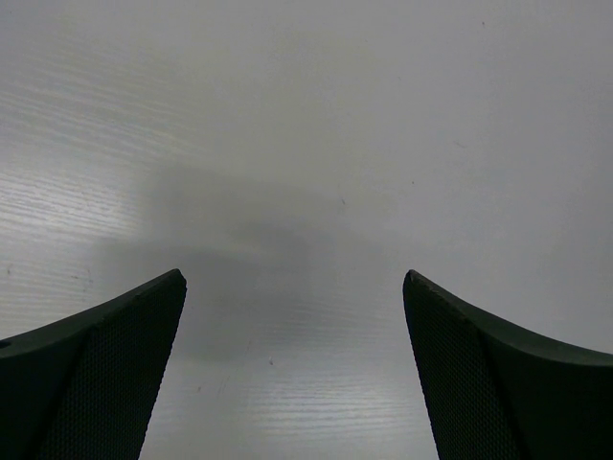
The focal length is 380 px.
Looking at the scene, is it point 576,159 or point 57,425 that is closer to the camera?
point 57,425

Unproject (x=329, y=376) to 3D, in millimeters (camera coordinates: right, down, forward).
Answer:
(17, 106, 280)

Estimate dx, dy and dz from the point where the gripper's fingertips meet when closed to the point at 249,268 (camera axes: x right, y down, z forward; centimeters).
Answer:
(-3.2, 0.7, 10.5)

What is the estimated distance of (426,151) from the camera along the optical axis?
1.001 feet

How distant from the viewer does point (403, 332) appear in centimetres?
30.4

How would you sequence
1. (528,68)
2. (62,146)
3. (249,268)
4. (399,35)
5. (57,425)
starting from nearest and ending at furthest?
1. (57,425)
2. (62,146)
3. (249,268)
4. (399,35)
5. (528,68)

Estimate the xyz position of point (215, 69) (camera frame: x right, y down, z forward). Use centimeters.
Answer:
(-5.9, -10.6, 24.1)

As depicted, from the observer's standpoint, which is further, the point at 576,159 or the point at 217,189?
the point at 576,159

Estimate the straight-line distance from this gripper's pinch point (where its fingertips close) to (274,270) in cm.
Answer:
11.3

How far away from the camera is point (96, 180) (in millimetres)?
219

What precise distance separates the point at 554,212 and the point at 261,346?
30.9 centimetres

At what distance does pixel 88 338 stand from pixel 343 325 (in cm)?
21.8

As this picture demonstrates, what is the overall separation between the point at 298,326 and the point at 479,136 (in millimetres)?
225

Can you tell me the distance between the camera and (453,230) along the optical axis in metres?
0.319

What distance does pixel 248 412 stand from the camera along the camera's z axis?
0.258 meters

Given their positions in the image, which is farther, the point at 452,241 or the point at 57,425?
the point at 452,241

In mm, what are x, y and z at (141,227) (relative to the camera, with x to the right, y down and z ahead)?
(-101, -4, 229)

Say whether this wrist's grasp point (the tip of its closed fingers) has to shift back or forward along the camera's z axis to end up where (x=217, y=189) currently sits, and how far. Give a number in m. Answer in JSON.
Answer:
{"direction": "forward", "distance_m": 0.096}

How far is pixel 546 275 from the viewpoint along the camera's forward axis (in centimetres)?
36.4

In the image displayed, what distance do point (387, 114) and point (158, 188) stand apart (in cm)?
17.7

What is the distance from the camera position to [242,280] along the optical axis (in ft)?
0.831

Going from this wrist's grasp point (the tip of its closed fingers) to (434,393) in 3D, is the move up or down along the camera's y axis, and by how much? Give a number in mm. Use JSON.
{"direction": "down", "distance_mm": 31}

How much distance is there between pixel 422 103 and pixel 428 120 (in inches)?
0.54

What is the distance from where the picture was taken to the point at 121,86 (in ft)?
0.728

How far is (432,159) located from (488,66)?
0.343 feet

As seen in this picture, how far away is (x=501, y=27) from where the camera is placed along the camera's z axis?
333 millimetres

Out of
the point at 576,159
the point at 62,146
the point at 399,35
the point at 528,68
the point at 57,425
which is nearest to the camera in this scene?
the point at 57,425
